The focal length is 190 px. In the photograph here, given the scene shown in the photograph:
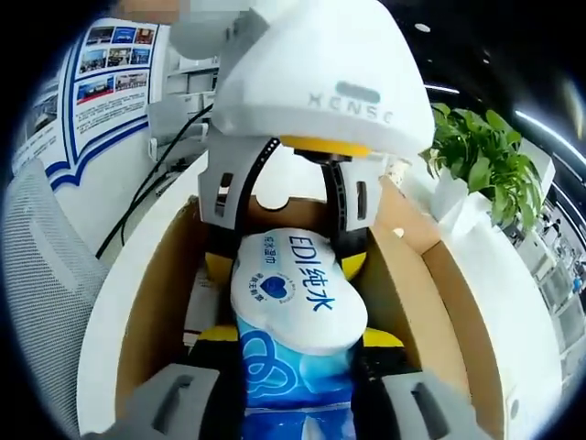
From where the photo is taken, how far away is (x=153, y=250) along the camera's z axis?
200 mm

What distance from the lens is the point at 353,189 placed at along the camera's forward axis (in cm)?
11.4

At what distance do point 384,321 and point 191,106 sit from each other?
7.761ft

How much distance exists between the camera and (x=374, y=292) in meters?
0.128

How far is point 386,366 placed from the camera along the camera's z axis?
0.062m

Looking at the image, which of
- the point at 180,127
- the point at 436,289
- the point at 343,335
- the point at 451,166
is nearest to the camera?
the point at 343,335

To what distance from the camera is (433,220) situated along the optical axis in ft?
1.271

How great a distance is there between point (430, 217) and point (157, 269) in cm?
50.6

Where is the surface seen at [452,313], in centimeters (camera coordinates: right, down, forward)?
(18.3, 9.4, 16.8)

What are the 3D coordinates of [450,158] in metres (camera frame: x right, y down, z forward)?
(0.319, -0.168, 0.299)

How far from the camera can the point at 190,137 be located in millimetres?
1581

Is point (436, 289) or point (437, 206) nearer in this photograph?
point (436, 289)

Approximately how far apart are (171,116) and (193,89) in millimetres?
885

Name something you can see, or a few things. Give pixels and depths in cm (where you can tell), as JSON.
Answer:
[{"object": "open cardboard shoe box", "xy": [160, 302], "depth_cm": 9.6}, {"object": "green plant", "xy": [481, 165]}]

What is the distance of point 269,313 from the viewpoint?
0.284ft

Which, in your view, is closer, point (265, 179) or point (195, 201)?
point (195, 201)

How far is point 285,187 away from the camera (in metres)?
0.369
